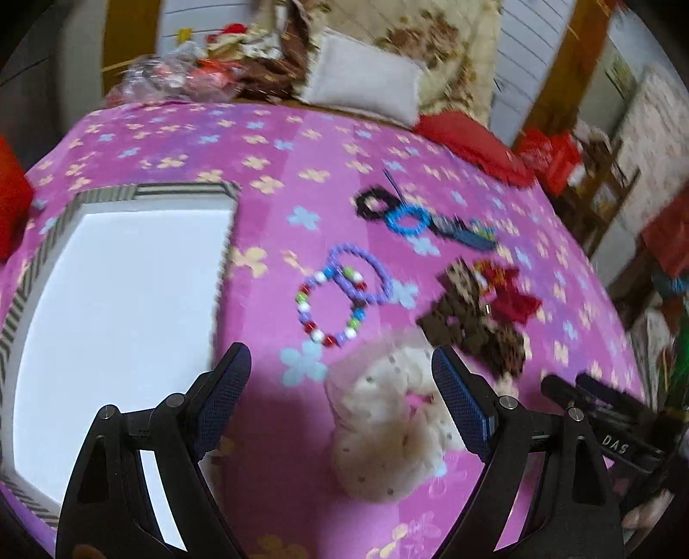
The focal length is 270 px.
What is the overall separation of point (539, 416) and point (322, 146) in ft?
1.563

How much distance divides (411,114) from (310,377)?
908mm

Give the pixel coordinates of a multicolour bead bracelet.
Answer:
[329, 309]

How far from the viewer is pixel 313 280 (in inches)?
9.11

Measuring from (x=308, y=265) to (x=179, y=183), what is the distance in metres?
0.170

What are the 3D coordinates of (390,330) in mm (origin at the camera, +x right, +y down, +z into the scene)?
(43, 43, 226)

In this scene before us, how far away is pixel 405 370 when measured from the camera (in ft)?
0.549

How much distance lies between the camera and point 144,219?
225mm

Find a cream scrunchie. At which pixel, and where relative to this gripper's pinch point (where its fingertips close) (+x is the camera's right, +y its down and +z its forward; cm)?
(387,425), offset (2.9, 5.5, 1.4)

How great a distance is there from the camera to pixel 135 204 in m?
0.225

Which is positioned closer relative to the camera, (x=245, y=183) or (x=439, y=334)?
(x=439, y=334)

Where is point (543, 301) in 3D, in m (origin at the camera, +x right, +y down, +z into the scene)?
(0.311, 0.030, 0.319)

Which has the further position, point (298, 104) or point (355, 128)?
point (298, 104)

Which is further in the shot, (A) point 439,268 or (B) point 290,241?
(A) point 439,268

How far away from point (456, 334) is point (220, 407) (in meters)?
0.203

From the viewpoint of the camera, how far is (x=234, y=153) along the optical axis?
354 mm

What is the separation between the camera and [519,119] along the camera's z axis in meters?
0.951

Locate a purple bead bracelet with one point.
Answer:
(361,275)

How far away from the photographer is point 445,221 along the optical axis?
345 mm

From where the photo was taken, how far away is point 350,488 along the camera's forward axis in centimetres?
12.5
